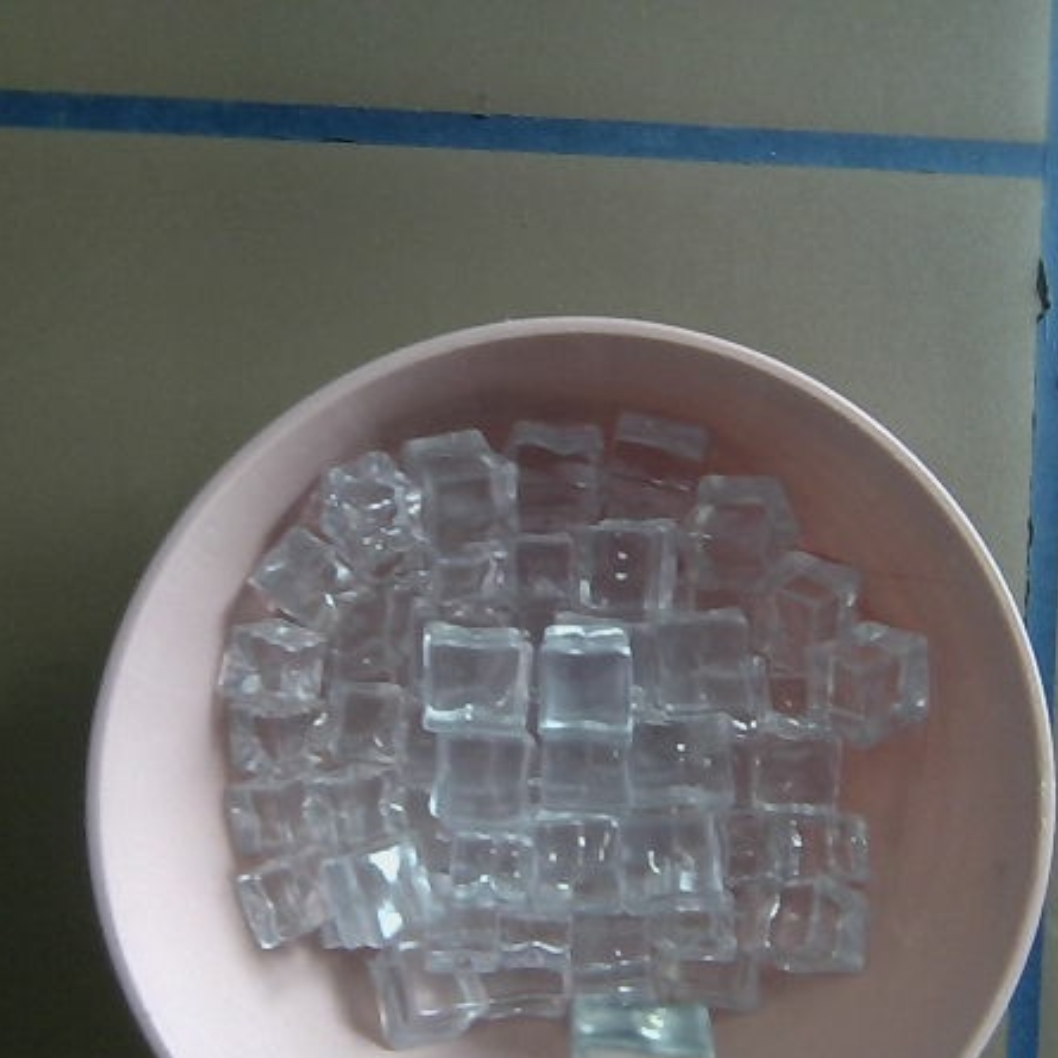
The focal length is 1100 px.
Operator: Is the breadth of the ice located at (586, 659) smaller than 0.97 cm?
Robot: No
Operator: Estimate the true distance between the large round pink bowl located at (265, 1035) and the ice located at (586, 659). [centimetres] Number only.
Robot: 11.7
